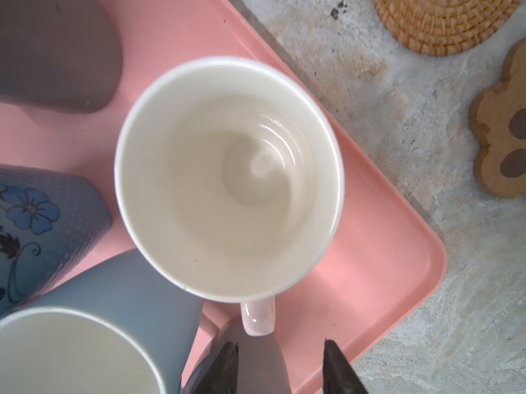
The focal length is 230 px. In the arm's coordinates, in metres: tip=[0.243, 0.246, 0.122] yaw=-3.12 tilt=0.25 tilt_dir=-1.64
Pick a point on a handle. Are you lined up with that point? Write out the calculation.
Handle: at (258, 317)
Going straight down, the gripper lands at: (277, 318)
Gap right in the picture ≈ -0.010 m
Gap up in the picture ≈ 0.001 m
Picture right, in the arm's axes = (cos(yaw), sin(yaw)) = (cos(-3.12), sin(-3.12)) = (-1.000, -0.022)
Picture up, in the arm's axes = (-sin(yaw), cos(yaw)) = (0.022, -1.000)
Move = gap right × picture right + gap up × picture up = -0.010 × (-1.000, -0.022) + 0.001 × (0.022, -1.000) = (0.010, -0.001) m
New position = tip + move = (0.243, 0.246) + (0.010, -0.001) = (0.253, 0.245) m
Distance to move = √(0.010² + (-0.001)²) = 0.010 m
Lined up (within 0.02 m)? 0.010 < 0.02, so yes
